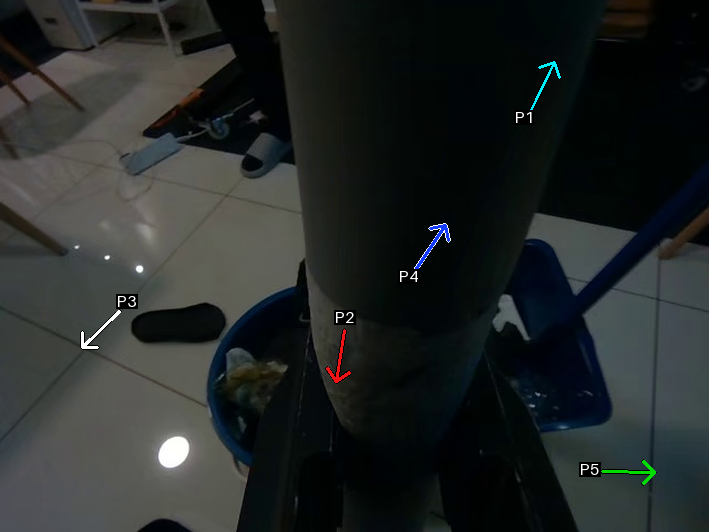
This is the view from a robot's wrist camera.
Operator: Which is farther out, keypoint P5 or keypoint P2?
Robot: keypoint P5
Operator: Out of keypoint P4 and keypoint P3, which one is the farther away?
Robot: keypoint P3
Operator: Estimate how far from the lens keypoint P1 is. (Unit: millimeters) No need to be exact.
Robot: 46 millimetres
